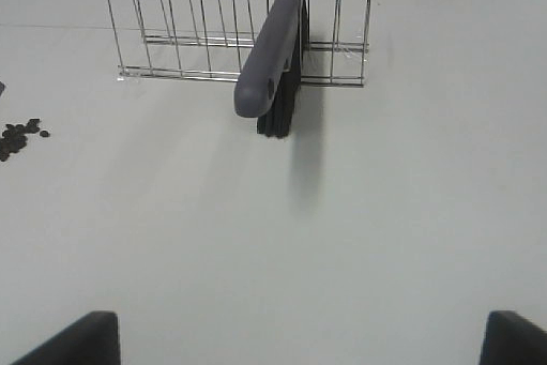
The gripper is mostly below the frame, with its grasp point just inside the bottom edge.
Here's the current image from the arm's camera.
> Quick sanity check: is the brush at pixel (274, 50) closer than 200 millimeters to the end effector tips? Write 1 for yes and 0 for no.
0
